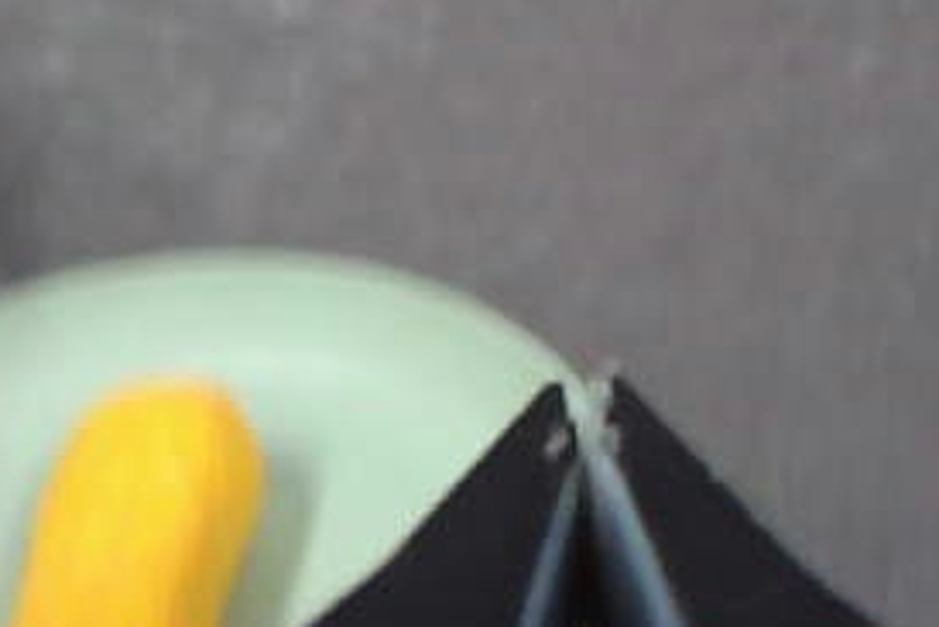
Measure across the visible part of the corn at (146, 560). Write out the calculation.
Real span ≈ 4.2 cm
Edges: (29, 526), (236, 586)
Span in pixels = √((236 - 29)² + (586 - 526)²) = 216 px
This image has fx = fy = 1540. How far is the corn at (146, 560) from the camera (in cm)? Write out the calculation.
Distance from the camera = focal length × real span / span in pixels = 1540 × 4.2 / 216 = 29.9 cm
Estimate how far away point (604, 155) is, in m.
0.482
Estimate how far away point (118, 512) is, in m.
0.299
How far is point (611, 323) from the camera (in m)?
0.411
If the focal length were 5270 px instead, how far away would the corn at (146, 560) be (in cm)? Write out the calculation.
Distance from the camera = focal length × real span / span in pixels = 5270 × 4.2 / 216 = 102.5 cm
